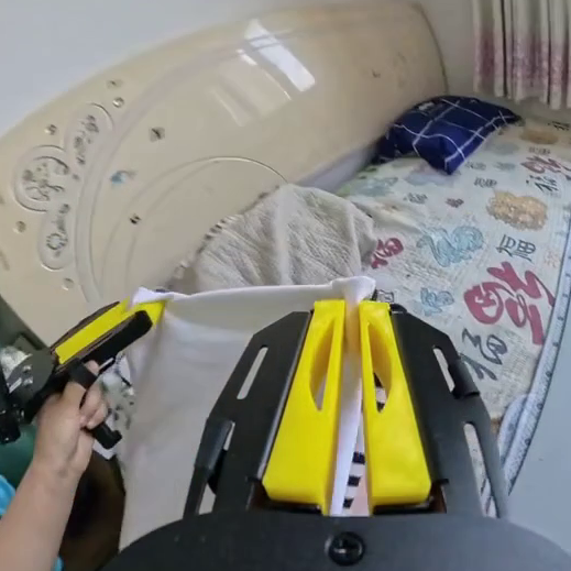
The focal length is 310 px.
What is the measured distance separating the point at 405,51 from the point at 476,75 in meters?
0.408

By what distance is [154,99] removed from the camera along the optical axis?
0.827 m

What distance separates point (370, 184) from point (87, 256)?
979 mm

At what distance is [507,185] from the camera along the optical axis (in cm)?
83.7

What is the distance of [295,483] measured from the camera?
5.8cm

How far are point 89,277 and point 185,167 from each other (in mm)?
431

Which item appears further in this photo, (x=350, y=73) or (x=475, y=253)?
(x=350, y=73)

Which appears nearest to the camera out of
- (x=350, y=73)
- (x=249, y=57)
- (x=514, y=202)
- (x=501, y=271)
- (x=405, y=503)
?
(x=405, y=503)

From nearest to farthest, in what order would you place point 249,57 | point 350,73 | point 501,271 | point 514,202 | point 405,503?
point 405,503 < point 501,271 < point 514,202 < point 249,57 < point 350,73

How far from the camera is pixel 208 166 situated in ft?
3.150

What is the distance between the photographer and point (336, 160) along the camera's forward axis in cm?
122.0

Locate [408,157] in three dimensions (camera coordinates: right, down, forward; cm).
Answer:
(50.1, -55.4, 118.9)

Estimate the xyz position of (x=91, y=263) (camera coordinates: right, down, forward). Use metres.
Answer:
(-0.572, -0.072, 0.835)

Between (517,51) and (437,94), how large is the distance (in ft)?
1.773

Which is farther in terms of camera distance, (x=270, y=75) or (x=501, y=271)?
(x=270, y=75)

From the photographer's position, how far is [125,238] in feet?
2.871

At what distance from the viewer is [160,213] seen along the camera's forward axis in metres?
0.913

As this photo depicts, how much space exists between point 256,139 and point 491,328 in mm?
932

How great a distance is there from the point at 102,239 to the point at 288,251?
555 mm

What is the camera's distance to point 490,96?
1.294 metres

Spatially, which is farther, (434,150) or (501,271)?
(434,150)

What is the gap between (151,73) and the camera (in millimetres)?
802

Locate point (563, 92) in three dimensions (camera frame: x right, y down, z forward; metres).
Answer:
(1.242, -0.974, 0.909)
